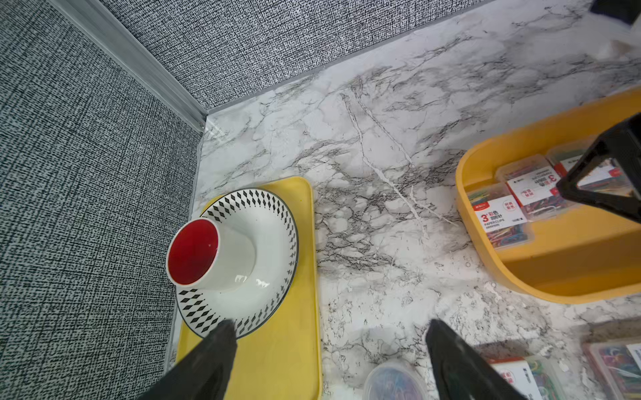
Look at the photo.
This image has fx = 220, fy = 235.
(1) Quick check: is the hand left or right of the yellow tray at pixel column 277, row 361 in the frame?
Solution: Right
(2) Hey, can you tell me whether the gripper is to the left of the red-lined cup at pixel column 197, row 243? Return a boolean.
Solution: False
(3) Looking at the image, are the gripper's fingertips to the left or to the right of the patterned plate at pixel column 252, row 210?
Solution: Right
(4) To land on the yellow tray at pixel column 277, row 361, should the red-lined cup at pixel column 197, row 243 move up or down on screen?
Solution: Down
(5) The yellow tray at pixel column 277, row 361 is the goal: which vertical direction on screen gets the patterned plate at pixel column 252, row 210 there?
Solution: Down
